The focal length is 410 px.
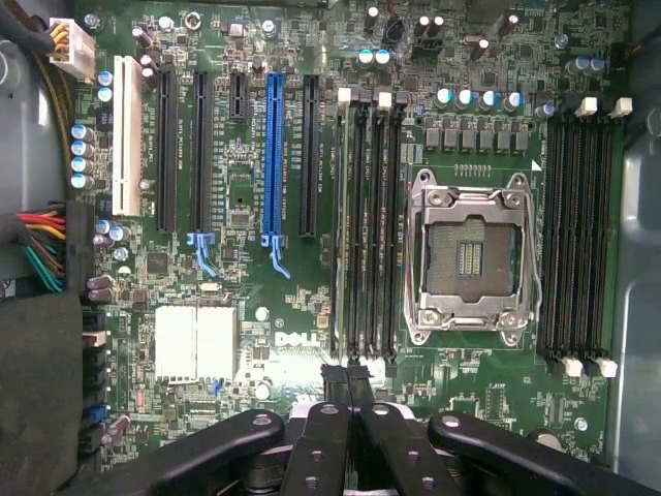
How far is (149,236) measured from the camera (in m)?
0.237

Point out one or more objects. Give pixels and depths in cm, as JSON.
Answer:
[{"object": "motherboard", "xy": [258, 300], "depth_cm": 24.0}]

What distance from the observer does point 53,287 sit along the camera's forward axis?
210 mm

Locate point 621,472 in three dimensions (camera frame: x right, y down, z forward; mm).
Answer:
(174, 131, 240)

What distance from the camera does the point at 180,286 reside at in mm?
239

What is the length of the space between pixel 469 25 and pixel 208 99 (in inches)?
6.23

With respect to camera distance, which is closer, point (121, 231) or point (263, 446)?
point (263, 446)

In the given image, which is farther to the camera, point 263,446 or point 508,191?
point 508,191

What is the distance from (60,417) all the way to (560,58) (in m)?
0.337

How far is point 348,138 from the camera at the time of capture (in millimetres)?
235

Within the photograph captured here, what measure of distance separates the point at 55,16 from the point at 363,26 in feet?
0.564

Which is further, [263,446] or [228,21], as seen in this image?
[228,21]

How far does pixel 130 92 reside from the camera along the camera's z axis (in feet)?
0.724

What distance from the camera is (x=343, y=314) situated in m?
0.240

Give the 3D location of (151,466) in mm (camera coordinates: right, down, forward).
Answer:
(-35, 42, 79)

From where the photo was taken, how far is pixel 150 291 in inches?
9.39

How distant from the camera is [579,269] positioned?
0.240 m

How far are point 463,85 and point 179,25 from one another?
0.169m
